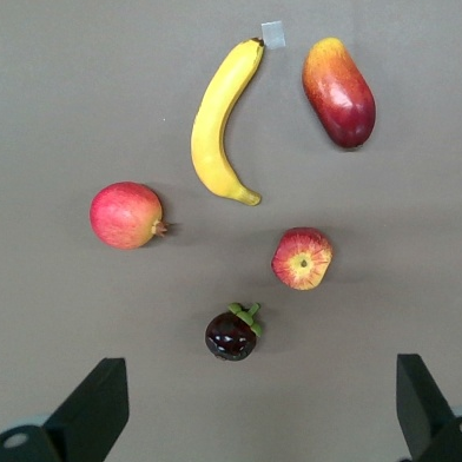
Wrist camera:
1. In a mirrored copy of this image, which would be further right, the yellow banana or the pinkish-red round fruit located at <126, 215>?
the pinkish-red round fruit
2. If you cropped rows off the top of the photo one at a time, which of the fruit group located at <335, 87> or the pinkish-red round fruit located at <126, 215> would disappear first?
the fruit group
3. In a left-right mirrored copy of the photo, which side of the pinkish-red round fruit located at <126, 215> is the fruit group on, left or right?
left
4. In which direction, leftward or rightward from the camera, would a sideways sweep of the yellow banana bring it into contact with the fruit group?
rightward
